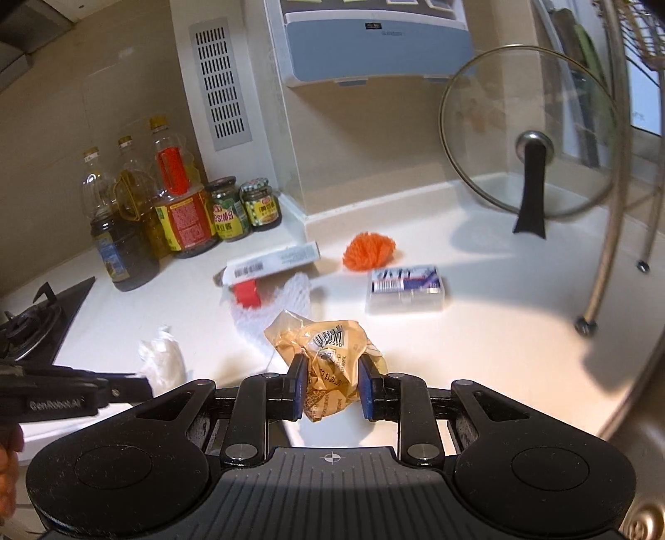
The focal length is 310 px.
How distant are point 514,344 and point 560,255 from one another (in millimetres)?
226

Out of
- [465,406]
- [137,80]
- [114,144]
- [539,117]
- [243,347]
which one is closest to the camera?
[465,406]

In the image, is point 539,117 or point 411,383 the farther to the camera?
point 539,117

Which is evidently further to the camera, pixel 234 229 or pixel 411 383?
pixel 234 229

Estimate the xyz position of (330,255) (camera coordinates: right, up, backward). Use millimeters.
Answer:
(-1, 50, -481)

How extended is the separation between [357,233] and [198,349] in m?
0.305

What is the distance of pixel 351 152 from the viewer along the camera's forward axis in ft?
1.483

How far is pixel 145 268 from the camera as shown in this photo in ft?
1.710

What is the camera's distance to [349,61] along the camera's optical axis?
314 mm

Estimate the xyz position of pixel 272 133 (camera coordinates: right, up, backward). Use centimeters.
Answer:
(-11.2, 29.0, -52.6)

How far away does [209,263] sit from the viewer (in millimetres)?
544

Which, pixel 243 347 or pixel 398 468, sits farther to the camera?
pixel 243 347

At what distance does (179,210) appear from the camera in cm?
52.7

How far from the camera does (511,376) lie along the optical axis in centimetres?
23.9

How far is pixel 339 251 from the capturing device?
0.487 metres

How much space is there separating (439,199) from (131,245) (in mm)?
579

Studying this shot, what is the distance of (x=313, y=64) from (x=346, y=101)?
113 mm

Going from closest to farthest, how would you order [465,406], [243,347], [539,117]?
[465,406], [243,347], [539,117]

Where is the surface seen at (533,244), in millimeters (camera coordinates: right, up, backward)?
(321, 69, -414)

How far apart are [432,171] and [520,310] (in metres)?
0.318

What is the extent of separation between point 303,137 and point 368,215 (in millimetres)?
165

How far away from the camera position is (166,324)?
400 millimetres

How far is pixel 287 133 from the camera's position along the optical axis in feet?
1.375
